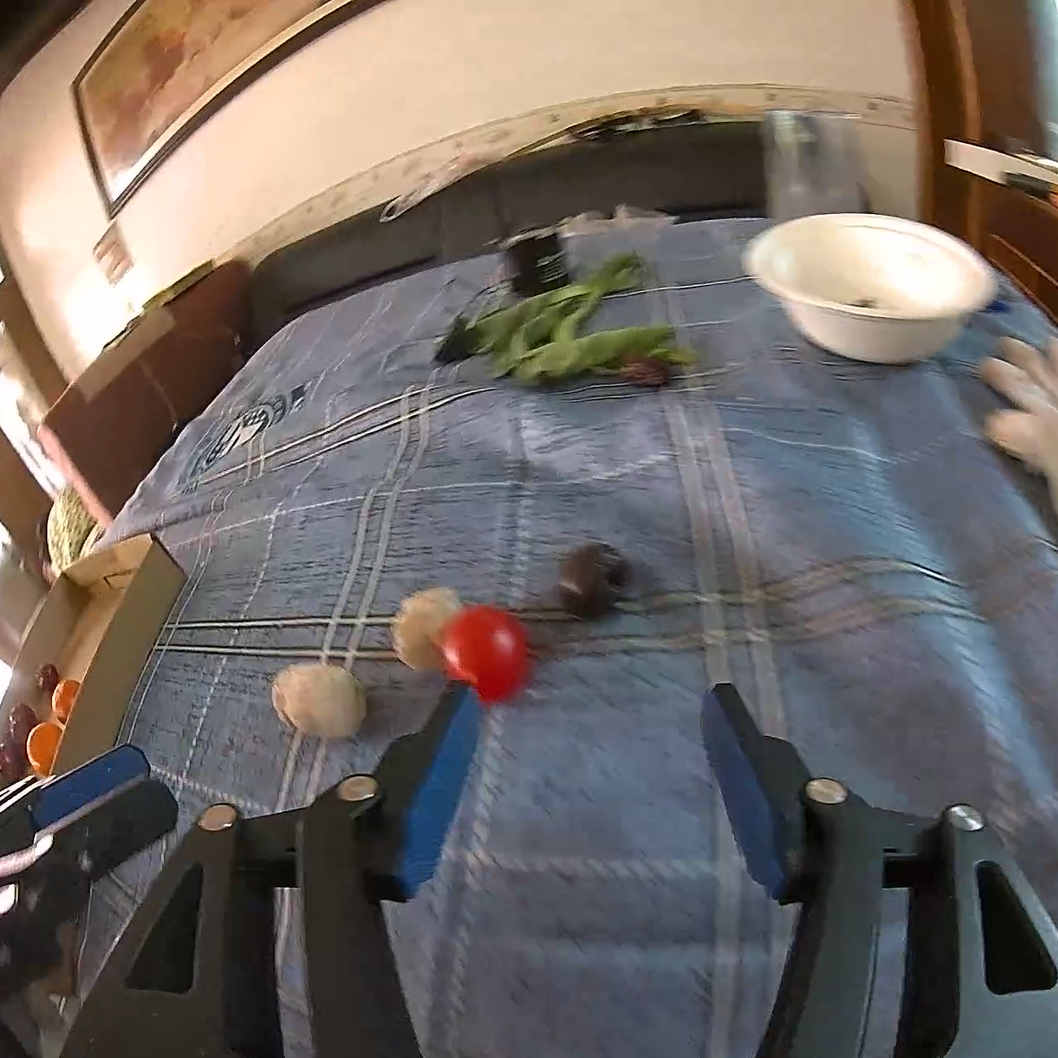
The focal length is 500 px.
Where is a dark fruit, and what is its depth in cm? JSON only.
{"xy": [596, 570], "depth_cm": 16.4}
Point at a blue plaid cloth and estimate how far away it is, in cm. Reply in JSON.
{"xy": [828, 538], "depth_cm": 15.8}
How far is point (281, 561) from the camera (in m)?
0.230
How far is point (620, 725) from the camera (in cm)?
14.4
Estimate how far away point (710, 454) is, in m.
0.191
